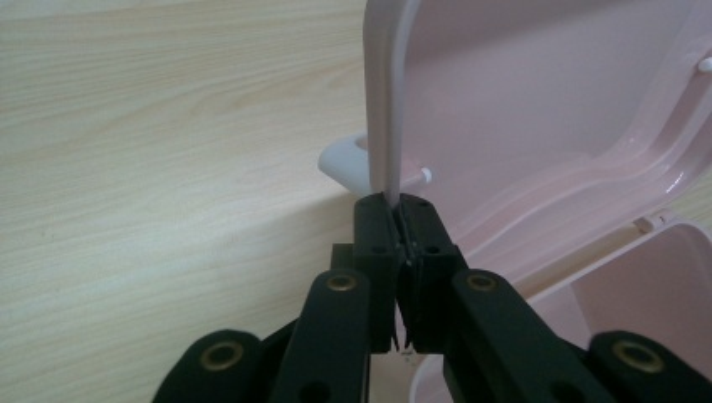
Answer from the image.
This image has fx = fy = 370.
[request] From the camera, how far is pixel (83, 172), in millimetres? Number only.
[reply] 261
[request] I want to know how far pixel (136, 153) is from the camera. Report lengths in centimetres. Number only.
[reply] 27.2
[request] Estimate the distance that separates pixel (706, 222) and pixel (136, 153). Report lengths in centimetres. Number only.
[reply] 56.9
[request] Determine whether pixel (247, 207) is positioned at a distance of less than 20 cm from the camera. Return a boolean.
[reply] false
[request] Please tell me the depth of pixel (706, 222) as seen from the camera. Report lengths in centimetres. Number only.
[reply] 40.0
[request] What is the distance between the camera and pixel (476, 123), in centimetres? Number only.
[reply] 17.5
